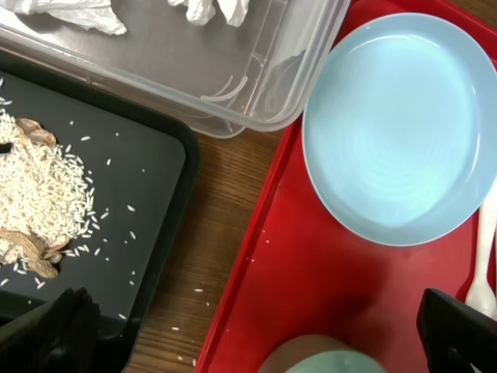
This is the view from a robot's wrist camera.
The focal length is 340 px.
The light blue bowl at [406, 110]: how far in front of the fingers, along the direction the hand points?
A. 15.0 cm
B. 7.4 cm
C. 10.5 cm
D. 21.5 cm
D

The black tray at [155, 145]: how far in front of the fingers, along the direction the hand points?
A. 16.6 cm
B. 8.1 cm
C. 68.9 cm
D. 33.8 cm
A

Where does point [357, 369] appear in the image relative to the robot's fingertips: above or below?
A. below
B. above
A

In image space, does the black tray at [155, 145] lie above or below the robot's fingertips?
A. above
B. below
A

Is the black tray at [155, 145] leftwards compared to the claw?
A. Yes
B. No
A

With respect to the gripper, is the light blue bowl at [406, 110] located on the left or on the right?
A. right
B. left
A

